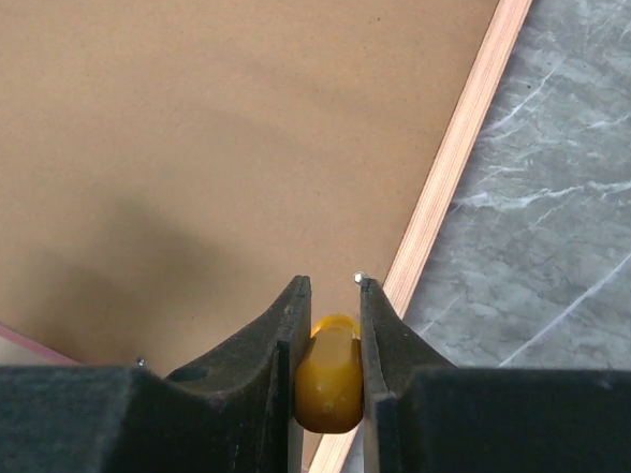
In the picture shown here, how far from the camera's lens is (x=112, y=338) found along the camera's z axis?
0.28 m

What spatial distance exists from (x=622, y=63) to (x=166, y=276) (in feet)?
0.91

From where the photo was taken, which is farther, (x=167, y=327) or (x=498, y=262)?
(x=167, y=327)

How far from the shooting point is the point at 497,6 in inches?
9.25

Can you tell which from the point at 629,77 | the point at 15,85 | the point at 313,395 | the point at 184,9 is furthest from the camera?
the point at 15,85

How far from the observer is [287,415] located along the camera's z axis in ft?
0.31

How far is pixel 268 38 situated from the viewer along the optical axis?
0.863 feet

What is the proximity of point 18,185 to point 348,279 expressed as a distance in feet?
0.68

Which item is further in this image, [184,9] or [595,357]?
[184,9]

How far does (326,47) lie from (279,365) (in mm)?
215

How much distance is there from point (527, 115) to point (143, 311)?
24.1 centimetres

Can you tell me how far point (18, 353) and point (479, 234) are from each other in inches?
10.62

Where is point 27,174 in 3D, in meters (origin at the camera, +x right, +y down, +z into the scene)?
(-0.171, -0.037, 0.290)

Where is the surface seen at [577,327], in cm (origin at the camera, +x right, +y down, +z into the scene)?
(14.0, 4.9, 23.7)

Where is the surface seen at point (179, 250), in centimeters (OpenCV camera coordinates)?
(-7.6, 0.8, 27.0)

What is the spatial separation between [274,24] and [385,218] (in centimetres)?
12.7

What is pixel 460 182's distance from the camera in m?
0.25

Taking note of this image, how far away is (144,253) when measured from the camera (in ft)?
0.90

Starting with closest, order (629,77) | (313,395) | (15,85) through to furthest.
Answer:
(313,395)
(629,77)
(15,85)

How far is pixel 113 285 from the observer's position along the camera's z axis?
277 millimetres

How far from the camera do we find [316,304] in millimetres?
255

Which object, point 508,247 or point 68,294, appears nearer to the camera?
point 508,247

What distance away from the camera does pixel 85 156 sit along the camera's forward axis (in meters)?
0.28
